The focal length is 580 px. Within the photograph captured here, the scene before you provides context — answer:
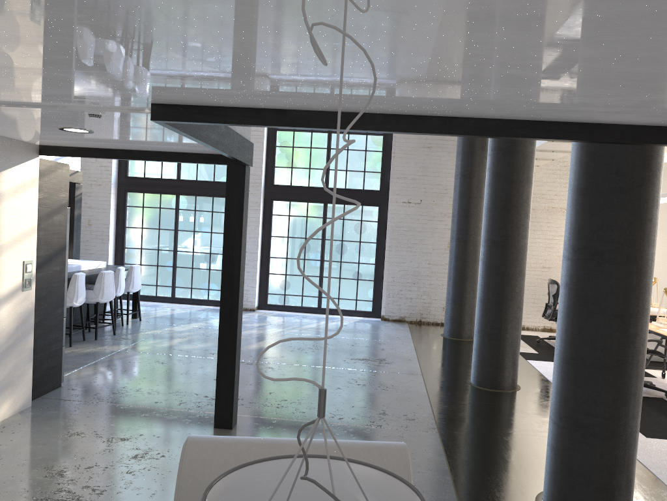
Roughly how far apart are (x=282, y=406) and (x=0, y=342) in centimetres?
246

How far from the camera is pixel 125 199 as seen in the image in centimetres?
1173

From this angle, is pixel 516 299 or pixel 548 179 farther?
pixel 548 179

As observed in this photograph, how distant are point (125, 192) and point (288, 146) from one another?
347 cm

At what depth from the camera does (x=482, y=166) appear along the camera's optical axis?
9520 millimetres

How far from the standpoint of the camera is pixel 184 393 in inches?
227

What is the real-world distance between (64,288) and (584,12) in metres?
5.44

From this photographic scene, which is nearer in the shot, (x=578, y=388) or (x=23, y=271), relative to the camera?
(x=578, y=388)

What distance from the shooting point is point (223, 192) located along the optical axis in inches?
455

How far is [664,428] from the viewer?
218 inches

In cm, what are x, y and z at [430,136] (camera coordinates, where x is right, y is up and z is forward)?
(183, 233, 1091)

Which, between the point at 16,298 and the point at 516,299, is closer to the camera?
the point at 16,298

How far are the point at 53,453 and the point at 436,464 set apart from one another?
279 centimetres

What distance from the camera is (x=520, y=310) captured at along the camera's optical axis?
259 inches

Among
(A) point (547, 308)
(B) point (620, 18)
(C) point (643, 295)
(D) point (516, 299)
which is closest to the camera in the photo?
(B) point (620, 18)

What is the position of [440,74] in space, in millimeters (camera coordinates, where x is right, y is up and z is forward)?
(372, 644, 2008)

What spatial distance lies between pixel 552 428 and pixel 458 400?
239cm

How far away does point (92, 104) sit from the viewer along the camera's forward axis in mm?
2949

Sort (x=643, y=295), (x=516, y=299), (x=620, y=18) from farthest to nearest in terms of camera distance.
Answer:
(x=516, y=299) → (x=643, y=295) → (x=620, y=18)

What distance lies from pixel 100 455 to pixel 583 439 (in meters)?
3.27

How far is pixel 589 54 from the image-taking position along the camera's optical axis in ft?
5.59

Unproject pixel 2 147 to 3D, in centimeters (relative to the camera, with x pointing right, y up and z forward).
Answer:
(-258, 87, 450)

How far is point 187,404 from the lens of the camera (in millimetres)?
5417
